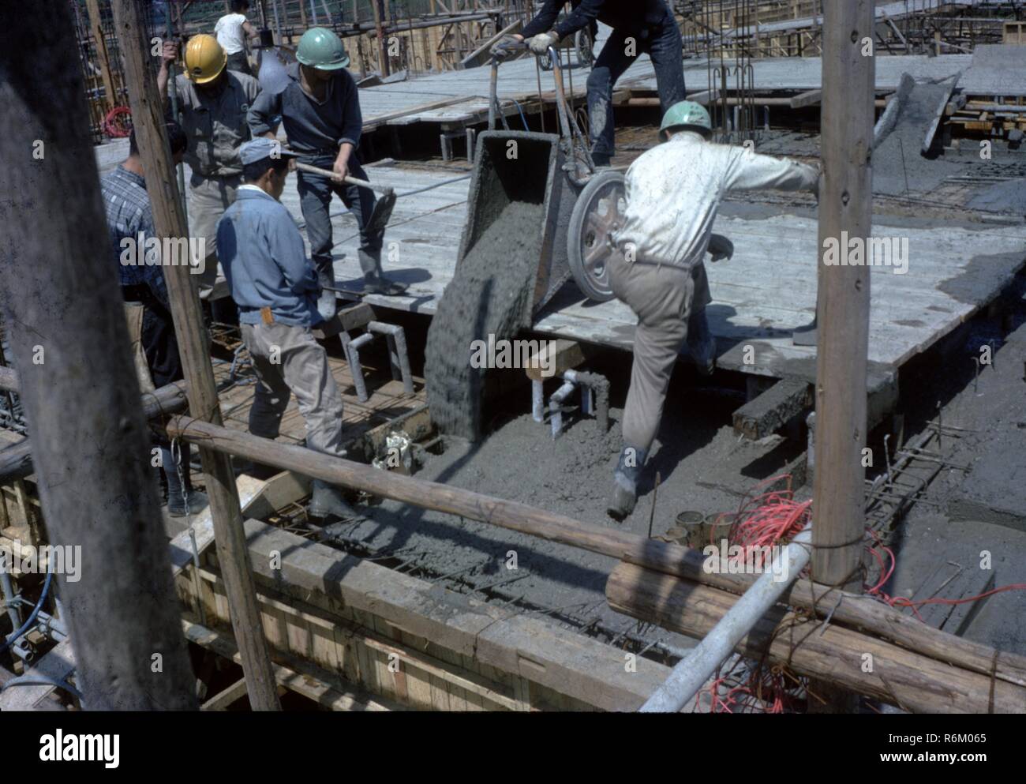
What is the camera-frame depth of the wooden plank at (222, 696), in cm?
569.9
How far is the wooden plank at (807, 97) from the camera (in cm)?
1189.8
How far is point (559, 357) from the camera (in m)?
6.758
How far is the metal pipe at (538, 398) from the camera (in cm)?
689.8
